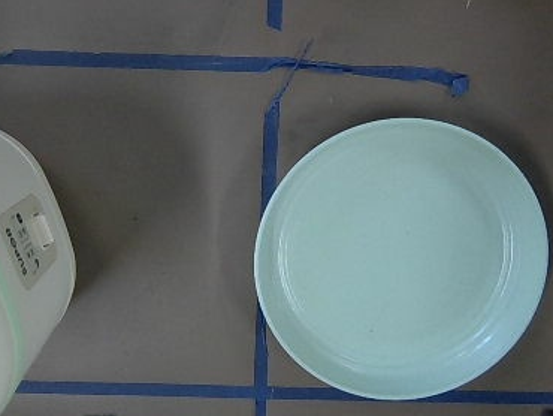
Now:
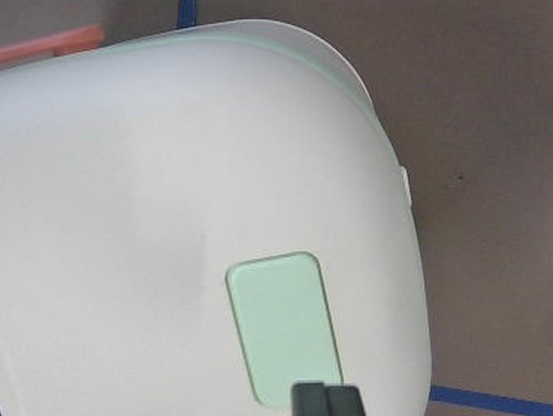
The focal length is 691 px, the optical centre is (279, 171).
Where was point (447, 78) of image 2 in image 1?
[110, 146]
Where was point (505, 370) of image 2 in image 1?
[200, 363]
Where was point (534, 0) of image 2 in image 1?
[160, 85]
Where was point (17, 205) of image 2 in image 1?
out of view
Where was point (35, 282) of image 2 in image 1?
out of view
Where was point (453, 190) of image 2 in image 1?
[132, 229]
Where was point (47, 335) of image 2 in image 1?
out of view
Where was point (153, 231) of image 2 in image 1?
out of view
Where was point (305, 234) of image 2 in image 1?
out of view
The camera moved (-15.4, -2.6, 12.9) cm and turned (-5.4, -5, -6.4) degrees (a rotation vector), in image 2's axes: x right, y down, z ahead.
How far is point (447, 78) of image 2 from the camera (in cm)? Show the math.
Same point in image 1: (110, 146)
Lens distortion: small
Corrected for the turn = (110, 146) rotated by (5.4, 5, 6.4) degrees = (179, 66)
Disparity in x = 179 - 447 = -268 px
Pixels from centre = 179 - 279 = -100 px
Depth = (focal length · move right - pixels from centre · move ahead) / disparity = (691 · (-15.4) - (-100) · 12.9) / (-268) = (-10641.4 - (-1290)) / (-268) = -9351.4 / (-268) = 34.9 cm
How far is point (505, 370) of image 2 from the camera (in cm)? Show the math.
Same point in image 1: (200, 363)
Lens distortion: small
Corrected for the turn = (200, 363) rotated by (5.4, 5, 6.4) degrees = (245, 287)
Disparity in x = 245 - 505 = -260 px
Pixels from centre = 245 - 279 = -34 px
Depth = (focal length · move right - pixels from centre · move ahead) / disparity = (691 · (-15.4) - (-34) · 12.9) / (-260) = (-10641.4 - (-438.6)) / (-260) = -10202.8 / (-260) = 39.2 cm
